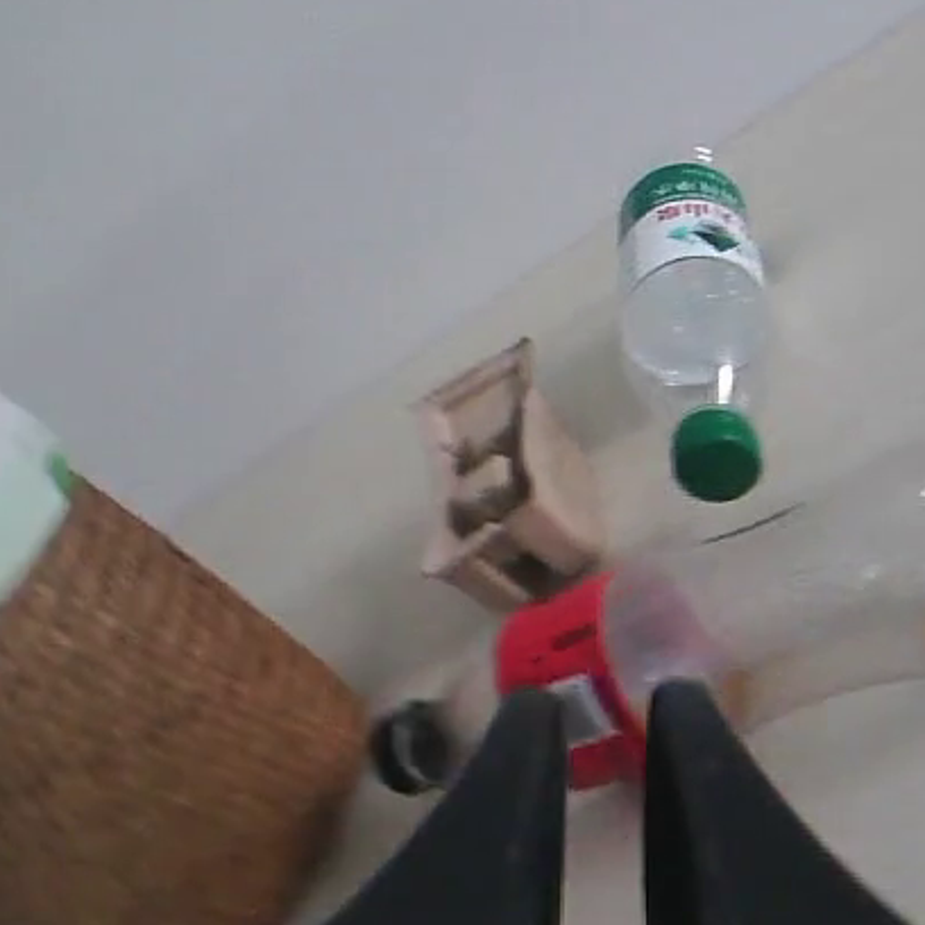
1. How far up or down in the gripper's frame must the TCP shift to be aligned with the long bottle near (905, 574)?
8.4 centimetres down
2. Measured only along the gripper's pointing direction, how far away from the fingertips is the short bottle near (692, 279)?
34.6 centimetres
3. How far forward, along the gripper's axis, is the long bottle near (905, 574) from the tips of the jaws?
21.8 centimetres
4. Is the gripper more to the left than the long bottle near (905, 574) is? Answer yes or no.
yes
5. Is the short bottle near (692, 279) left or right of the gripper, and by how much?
3.9 centimetres right
